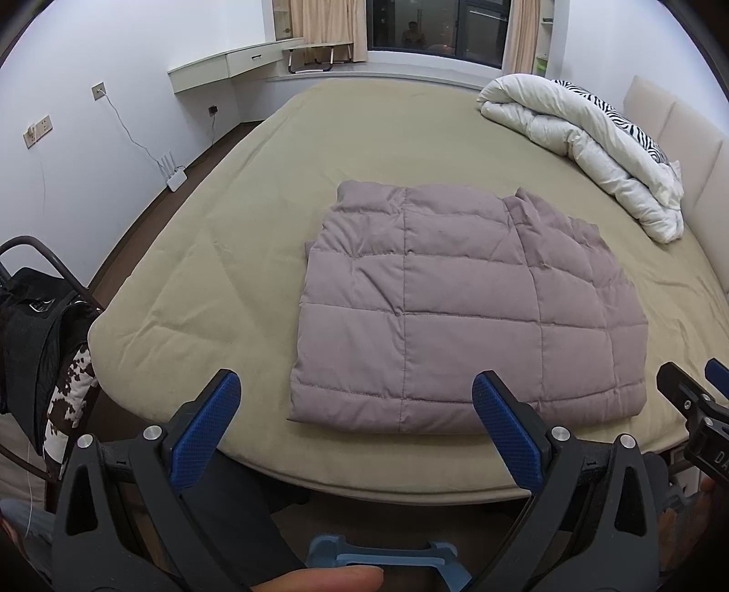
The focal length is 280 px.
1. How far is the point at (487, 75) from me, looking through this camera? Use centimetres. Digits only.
187.5
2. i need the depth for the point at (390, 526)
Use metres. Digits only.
0.646
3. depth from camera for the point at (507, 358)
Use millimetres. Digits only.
262
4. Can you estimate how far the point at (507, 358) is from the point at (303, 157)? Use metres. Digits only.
0.667
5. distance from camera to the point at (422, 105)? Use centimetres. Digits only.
97.0
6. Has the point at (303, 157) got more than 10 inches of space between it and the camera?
yes
